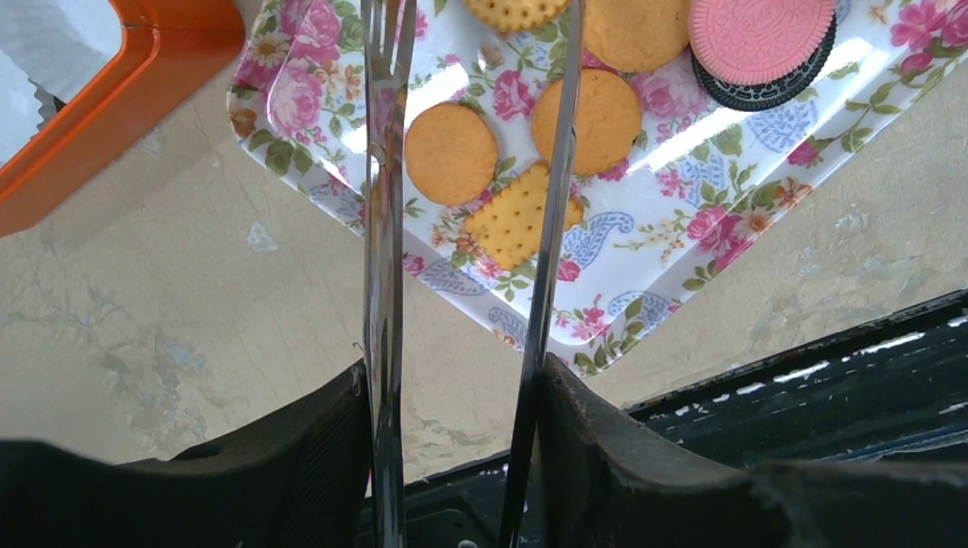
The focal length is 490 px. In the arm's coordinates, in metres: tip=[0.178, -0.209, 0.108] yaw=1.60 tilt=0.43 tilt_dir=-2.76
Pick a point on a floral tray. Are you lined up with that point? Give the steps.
Floral tray: pixel (724, 166)
Where the gripper would land: (502, 256)
Error right in the picture ≈ 0.091 m
Error up in the picture ≈ 0.043 m
Picture right, in the arm's axes = (cos(yaw), sin(yaw)) = (cos(1.60), sin(1.60)) = (-0.029, 1.000)
Picture up, in the arm's axes = (-sin(yaw), cos(yaw)) = (-1.000, -0.029)
Move = error right × picture right + error up × picture up = 0.091 × (-0.029, 1.000) + 0.043 × (-1.000, -0.029) = (-0.046, 0.090) m
Goal = tip + move = (0.178, -0.209) + (-0.046, 0.090) = (0.132, -0.119) m
Distance to move = √((-0.046)² + 0.090²) = 0.101 m
Lined up (within 0.02 m)? 0.101 ≥ 0.02, so no
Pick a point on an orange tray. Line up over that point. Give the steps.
Orange tray: pixel (183, 34)
Where the gripper would land: (502, 256)
Error right in the picture ≈ -0.115 m
Error up in the picture ≈ 0.090 m
Picture right, in the arm's axes = (cos(yaw), sin(yaw)) = (cos(1.60), sin(1.60)) = (-0.029, 1.000)
Picture up, in the arm's axes = (-sin(yaw), cos(yaw)) = (-1.000, -0.029)
Move = error right × picture right + error up × picture up = -0.115 × (-0.029, 1.000) + 0.090 × (-1.000, -0.029) = (-0.087, -0.118) m
Goal = tip + move = (0.178, -0.209) + (-0.087, -0.118) = (0.091, -0.327) m
Distance to move = √((-0.087)² + (-0.118)²) = 0.147 m
Already lined up (within 0.02 m)? 0.147 ≥ 0.02, so no
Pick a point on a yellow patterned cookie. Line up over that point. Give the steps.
Yellow patterned cookie: pixel (502, 225)
Where the gripper would land: (502, 256)
Error right in the picture ≈ -0.001 m
Error up in the picture ≈ 0.015 m
Picture right, in the arm's axes = (cos(yaw), sin(yaw)) = (cos(1.60), sin(1.60)) = (-0.029, 1.000)
Picture up, in the arm's axes = (-sin(yaw), cos(yaw)) = (-1.000, -0.029)
Move = error right × picture right + error up × picture up = -0.001 × (-0.029, 1.000) + 0.015 × (-1.000, -0.029) = (-0.015, -0.001) m
Goal = tip + move = (0.178, -0.209) + (-0.015, -0.001) = (0.163, -0.210) m
Distance to move = √((-0.015)² + (-0.001)²) = 0.015 m
Already lined up (within 0.02 m)? 0.015 < 0.02, so yes
